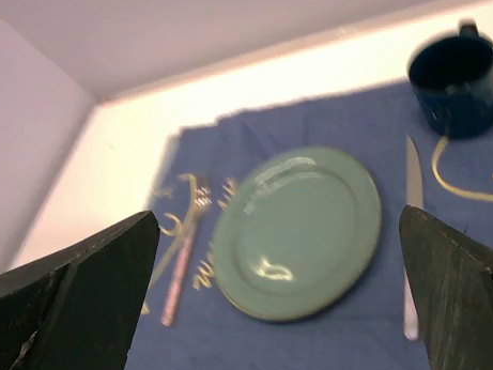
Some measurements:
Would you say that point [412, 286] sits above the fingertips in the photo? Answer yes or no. No.
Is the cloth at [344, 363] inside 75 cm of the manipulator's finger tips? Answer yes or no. Yes.
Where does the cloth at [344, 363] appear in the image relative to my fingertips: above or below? Below.
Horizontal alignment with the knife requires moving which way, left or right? Right.
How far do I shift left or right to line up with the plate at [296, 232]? Right 1.1 cm.
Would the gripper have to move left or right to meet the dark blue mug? Right.
